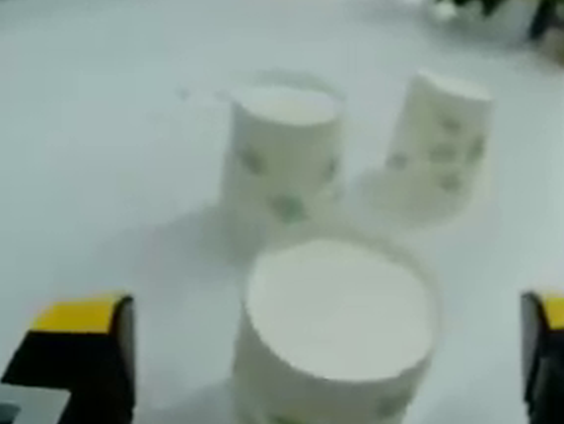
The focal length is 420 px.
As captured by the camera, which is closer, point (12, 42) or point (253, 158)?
point (253, 158)

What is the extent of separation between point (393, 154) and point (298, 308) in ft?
0.571

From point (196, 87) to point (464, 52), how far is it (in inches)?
16.30

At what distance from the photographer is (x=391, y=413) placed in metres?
0.106

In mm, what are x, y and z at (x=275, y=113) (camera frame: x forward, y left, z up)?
(184, 3, 44)

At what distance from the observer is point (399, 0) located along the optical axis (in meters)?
0.794

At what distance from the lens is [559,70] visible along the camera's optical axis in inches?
21.96

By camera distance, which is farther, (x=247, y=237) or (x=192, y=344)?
(x=247, y=237)

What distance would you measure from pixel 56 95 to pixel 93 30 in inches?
7.95

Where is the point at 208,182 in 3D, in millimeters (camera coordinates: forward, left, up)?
(272, 48, 18)

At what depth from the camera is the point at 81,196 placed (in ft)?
0.813

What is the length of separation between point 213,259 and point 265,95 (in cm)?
9.0

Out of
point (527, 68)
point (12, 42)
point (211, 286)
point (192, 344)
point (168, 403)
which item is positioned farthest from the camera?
point (527, 68)

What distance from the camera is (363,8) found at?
0.697 metres

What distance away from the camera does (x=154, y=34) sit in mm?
485

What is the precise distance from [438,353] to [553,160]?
0.828ft

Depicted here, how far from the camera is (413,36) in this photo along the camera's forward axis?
58.3cm

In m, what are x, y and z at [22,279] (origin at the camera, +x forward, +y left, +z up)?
(0.193, 0.137, -0.043)

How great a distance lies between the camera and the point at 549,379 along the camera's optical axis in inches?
2.63

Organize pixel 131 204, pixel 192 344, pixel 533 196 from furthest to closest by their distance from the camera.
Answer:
pixel 533 196 → pixel 131 204 → pixel 192 344

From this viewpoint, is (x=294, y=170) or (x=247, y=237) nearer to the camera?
(x=294, y=170)

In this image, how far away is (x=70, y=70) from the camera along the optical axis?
0.385 meters

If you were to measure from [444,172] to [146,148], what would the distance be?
20.5 cm
